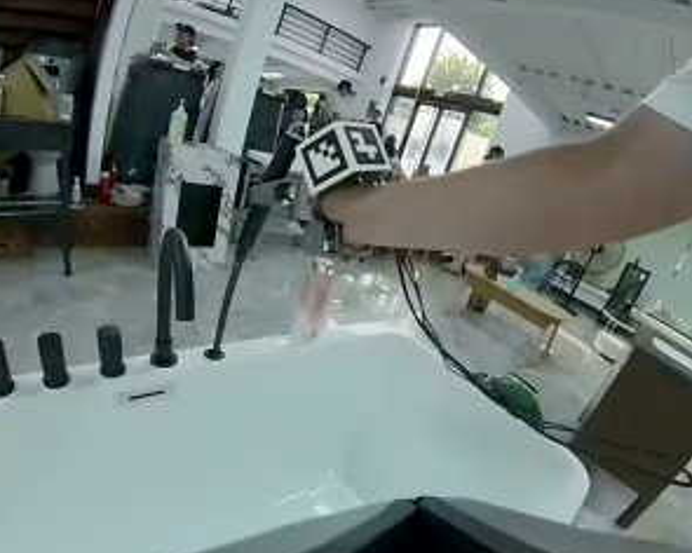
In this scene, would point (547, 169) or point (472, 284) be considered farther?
point (472, 284)

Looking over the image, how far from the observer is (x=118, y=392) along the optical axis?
1.917ft

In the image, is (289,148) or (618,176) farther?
(289,148)

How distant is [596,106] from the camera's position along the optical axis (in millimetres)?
3880

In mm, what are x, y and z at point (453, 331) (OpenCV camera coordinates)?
(887, 446, 2803)

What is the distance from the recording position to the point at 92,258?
2.207 metres

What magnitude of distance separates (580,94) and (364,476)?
5.074 metres

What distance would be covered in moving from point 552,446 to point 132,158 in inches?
120.79

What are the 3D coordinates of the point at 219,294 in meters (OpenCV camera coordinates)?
(-0.809, 0.100, 2.255)

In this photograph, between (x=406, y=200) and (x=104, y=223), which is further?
(x=104, y=223)

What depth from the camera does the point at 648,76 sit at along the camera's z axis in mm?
2704

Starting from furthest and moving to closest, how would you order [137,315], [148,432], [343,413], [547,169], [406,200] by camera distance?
1. [137,315]
2. [343,413]
3. [148,432]
4. [406,200]
5. [547,169]

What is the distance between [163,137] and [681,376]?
327.0 cm

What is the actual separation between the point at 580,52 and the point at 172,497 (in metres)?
4.782

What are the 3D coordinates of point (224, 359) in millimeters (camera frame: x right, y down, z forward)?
(-263, 171, 736)

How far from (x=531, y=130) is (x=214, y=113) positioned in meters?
4.536

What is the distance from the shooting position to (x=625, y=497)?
4.089 ft

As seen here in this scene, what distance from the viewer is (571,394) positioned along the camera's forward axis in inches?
89.24

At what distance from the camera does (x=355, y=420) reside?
3.295 ft

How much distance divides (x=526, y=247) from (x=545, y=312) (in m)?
2.485

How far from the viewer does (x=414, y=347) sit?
1026mm

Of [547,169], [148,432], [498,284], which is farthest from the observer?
[498,284]

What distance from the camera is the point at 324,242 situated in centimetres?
46.4
